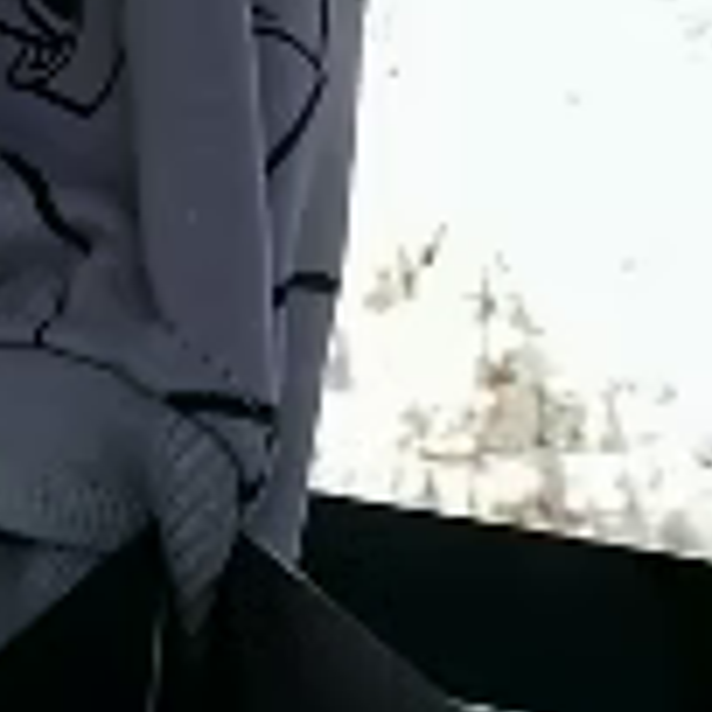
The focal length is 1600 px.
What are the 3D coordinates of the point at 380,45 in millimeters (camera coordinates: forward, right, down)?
(329, 5, -63)

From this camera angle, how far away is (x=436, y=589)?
34.2 centimetres

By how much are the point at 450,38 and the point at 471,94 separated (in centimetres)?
1.2

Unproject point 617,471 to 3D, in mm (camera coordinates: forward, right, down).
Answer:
(335, 53, 24)

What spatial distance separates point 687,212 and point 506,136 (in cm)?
3.9

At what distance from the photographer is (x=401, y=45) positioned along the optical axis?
0.328m

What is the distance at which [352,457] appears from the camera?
339mm

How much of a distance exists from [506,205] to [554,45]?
0.033 m

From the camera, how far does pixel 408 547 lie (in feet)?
1.121

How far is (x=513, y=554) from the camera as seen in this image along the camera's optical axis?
1.112ft

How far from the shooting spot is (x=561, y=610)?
1.114 feet

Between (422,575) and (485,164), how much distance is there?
0.286ft

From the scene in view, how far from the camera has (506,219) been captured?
0.332 metres

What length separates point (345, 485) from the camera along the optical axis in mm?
341

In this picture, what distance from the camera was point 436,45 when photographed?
328 millimetres

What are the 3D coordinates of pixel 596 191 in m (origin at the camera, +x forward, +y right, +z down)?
(0.329, 0.048, -0.033)
